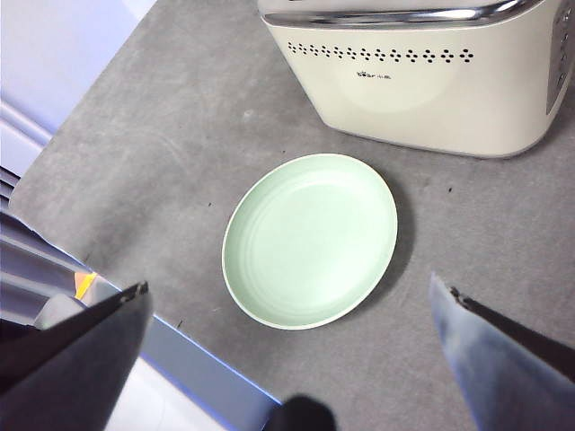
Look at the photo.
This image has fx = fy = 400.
Can you estimate how wide the plate actually is? A rough figure will do.
Answer: 20 centimetres
In this picture, how far from the camera is the toaster? A rough figure will do.
Answer: 30 centimetres
From where this photo was taken, how far away is the plate? A rough figure will do.
Answer: 44 centimetres
